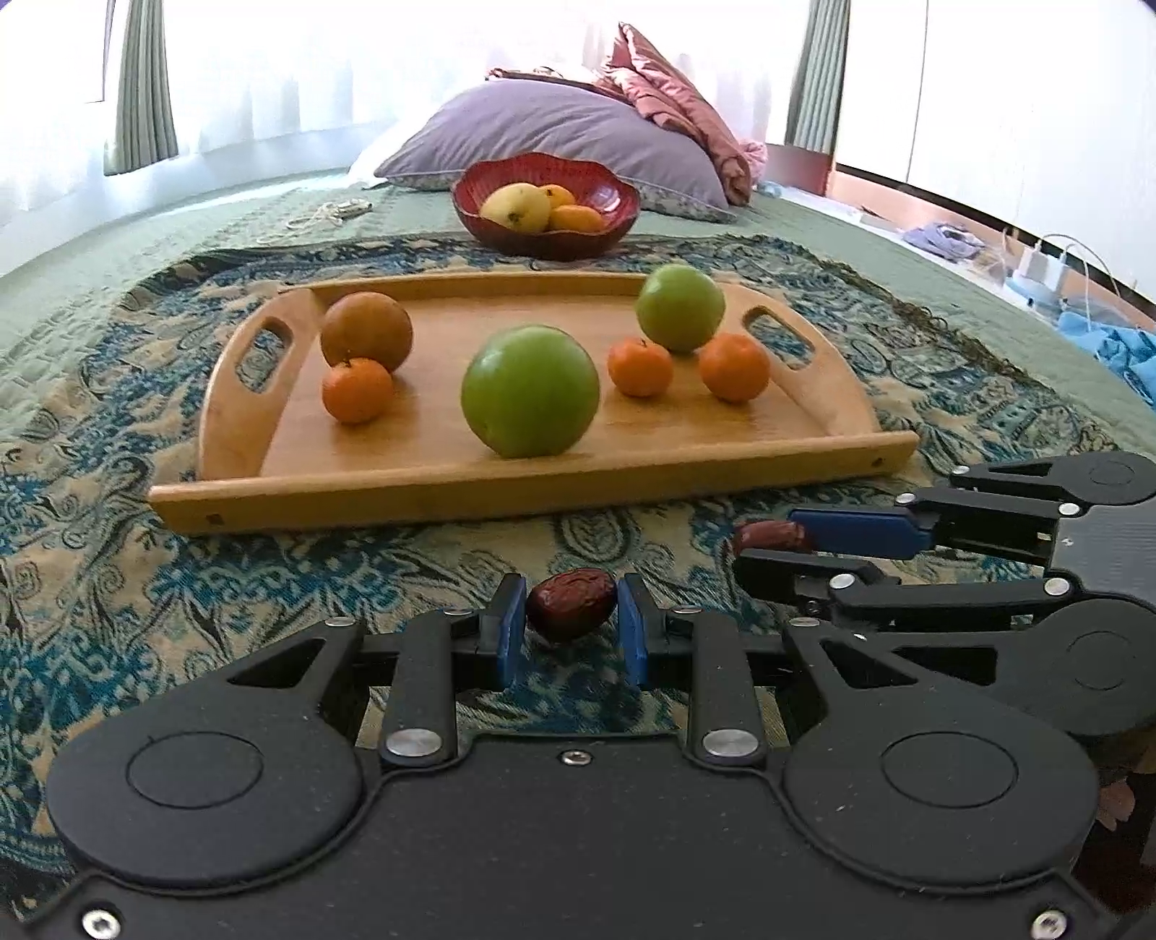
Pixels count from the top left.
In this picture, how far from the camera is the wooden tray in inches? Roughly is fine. 9
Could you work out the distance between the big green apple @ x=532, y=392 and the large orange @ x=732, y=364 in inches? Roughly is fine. 5
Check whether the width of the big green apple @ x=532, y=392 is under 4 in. yes
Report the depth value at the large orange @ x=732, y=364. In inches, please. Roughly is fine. 11
